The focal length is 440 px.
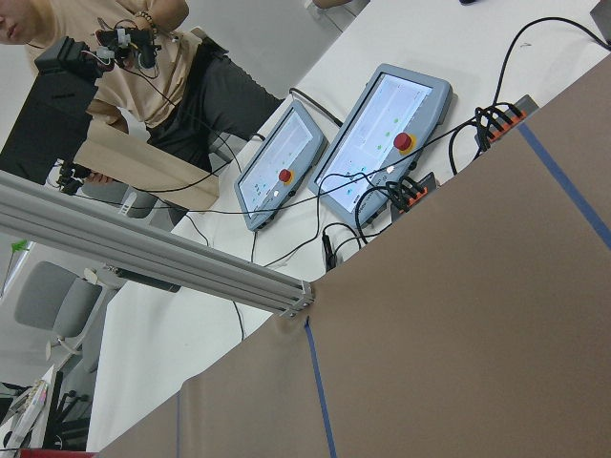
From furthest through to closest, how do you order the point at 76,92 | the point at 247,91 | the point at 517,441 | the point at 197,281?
the point at 247,91, the point at 76,92, the point at 197,281, the point at 517,441

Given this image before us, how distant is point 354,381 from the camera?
1.889ft

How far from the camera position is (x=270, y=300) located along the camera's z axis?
663 millimetres

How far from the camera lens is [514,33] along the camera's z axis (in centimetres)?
70.6

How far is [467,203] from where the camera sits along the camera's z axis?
21.20 inches

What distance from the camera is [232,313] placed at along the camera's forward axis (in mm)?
1058

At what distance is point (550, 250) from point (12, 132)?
1.185m

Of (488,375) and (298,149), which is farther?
(298,149)

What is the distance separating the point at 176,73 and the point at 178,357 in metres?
0.929

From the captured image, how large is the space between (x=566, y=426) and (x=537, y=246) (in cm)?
17.1

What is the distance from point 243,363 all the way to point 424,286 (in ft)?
1.244

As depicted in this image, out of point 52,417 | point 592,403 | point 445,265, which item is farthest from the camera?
point 52,417

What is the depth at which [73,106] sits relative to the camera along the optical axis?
3.464 ft

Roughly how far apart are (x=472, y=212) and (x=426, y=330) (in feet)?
0.498

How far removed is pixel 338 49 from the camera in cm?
110.4

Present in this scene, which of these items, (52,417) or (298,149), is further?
(52,417)

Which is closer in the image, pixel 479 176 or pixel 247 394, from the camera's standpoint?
pixel 479 176

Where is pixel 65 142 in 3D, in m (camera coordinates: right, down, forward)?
(-0.614, -0.216, 1.123)

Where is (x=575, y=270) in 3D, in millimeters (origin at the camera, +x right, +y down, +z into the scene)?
(257, 41, 421)

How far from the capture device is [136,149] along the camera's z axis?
47.84 inches

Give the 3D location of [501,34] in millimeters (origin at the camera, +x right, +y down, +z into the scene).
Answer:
(320, -317, 723)

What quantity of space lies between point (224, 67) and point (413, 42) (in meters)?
0.819

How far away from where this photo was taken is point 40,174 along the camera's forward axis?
117.8 centimetres
